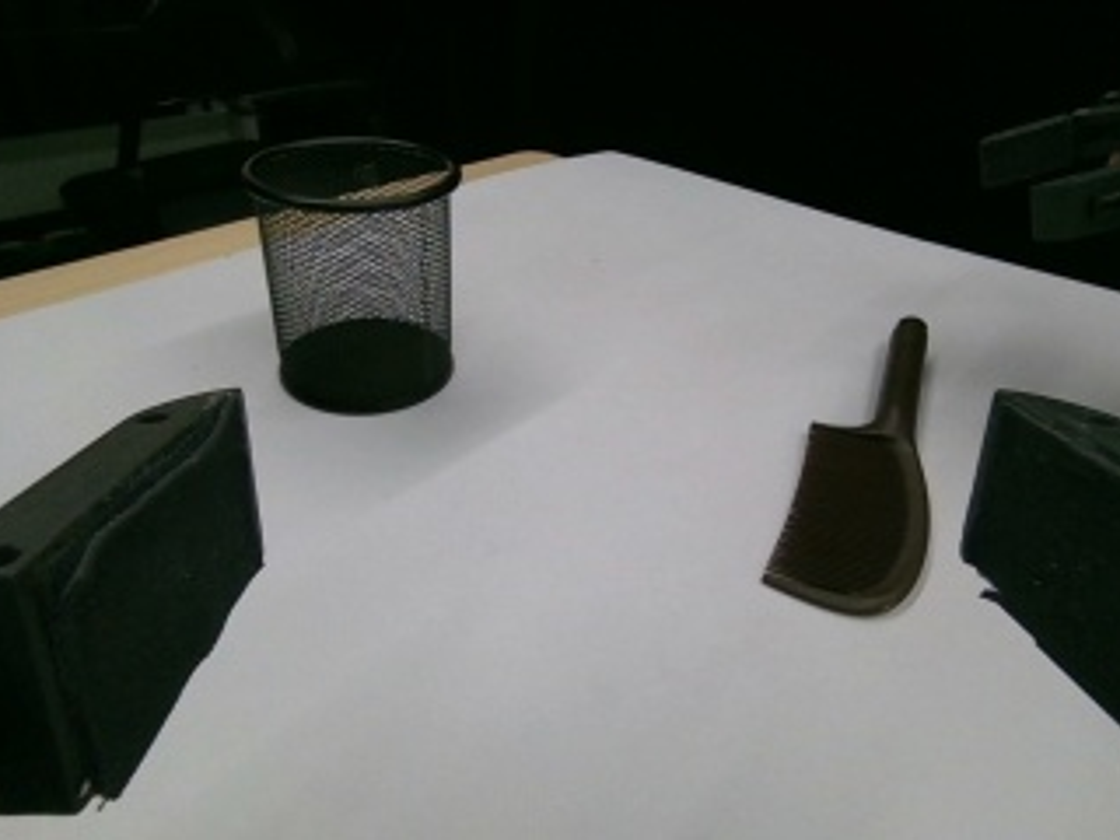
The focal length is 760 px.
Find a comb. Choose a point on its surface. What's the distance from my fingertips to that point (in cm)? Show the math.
Where the fingertips would meet: at (632, 463), depth ≈ 11.2 cm
Comb: at (859, 509), depth ≈ 30.0 cm
Ahead = object depth − fingertip depth = 30.0 − 11.2 = 18.8 cm
Right of the fingertips ≈ 10.8 cm
Down from the fingertips ≈ 2.9 cm
Straight-line distance = √(ahead² + right² + down²) = √(18.8² + 10.8² + 2.9²) = 21.9 cm
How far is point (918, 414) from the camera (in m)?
0.375
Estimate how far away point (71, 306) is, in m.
0.409
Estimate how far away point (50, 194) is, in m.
1.514
